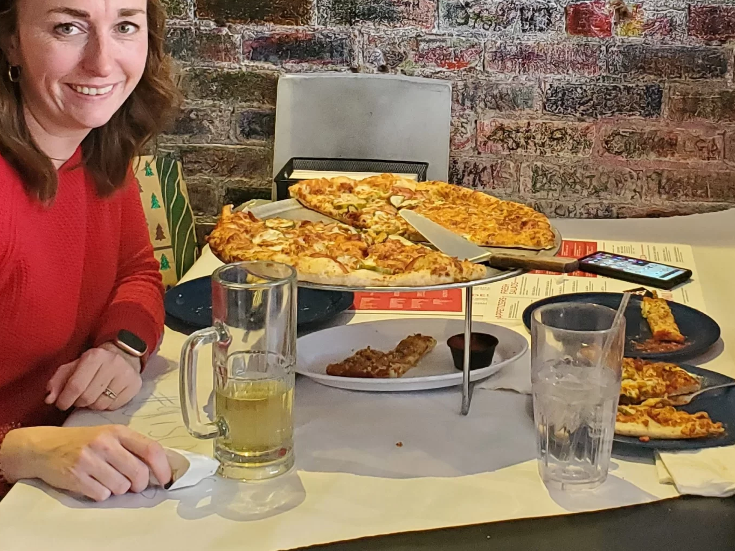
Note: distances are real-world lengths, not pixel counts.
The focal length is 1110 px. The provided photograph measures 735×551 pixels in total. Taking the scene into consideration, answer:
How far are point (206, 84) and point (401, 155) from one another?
45cm

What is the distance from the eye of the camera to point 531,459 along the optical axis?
4.07 feet

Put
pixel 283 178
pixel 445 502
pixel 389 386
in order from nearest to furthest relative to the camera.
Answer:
1. pixel 445 502
2. pixel 389 386
3. pixel 283 178

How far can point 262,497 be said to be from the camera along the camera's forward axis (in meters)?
1.17

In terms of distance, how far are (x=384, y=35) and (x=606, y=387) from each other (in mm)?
1388

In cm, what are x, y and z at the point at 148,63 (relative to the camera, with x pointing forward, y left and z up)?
(163, 31, 31)

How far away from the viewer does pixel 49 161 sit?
140 centimetres

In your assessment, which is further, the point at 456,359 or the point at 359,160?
the point at 359,160

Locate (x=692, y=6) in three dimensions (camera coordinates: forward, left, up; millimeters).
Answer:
(2244, -668, 555)

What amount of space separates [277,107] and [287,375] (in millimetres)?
1307

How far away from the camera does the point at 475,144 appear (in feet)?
8.00

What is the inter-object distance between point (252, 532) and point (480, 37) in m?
1.50

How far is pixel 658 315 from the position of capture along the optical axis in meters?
1.62

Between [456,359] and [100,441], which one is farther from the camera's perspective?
[456,359]

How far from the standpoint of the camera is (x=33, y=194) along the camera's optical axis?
1391mm

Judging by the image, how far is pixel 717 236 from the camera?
6.92 feet

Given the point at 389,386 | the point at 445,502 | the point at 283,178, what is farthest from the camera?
the point at 283,178

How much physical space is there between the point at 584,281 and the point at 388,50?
0.80 m

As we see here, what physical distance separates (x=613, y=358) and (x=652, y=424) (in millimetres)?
136

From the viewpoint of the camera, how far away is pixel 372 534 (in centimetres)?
108

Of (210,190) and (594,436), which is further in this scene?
(210,190)

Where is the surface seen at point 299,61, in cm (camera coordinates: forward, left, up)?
(242, 14, 46)

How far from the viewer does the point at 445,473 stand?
3.97ft
